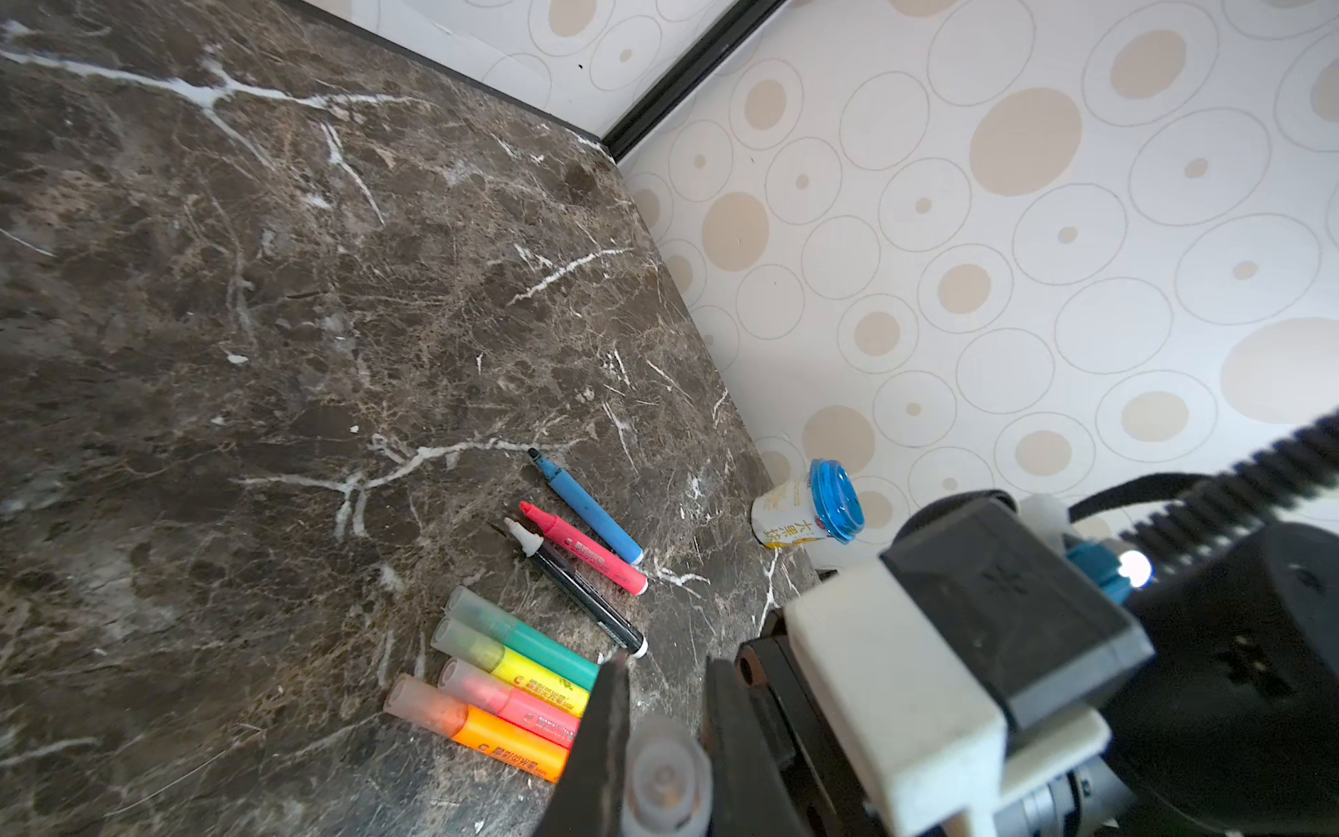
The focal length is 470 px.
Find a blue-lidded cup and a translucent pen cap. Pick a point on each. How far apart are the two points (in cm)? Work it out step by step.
Blue-lidded cup: pixel (806, 510), depth: about 53.3 cm
Translucent pen cap: pixel (415, 702), depth: about 21.6 cm
Offset in the image plane: about 27.8 cm
Depth offset = 53.3 - 21.6 = 31.7 cm
Total distance = sqrt(offset in the image plane^2 + depth offset^2) = sqrt(27.8^2 + 31.7^2) = 42.2 cm
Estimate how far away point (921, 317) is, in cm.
62.8
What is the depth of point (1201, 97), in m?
0.476
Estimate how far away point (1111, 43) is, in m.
0.494
